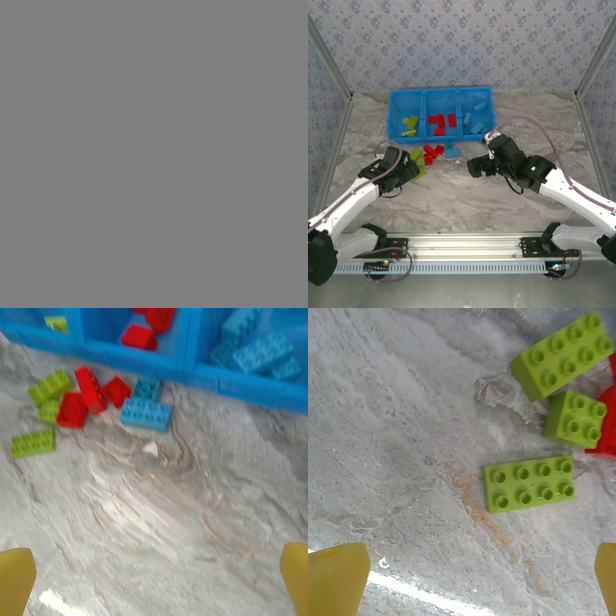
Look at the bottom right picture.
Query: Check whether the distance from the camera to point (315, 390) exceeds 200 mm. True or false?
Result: False
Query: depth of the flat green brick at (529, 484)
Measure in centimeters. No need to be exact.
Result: 17
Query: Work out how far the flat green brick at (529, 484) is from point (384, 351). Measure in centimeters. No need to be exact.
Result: 12
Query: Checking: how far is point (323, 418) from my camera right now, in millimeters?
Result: 150
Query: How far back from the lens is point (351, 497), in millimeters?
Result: 154
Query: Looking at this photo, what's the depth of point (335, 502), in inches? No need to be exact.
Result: 6
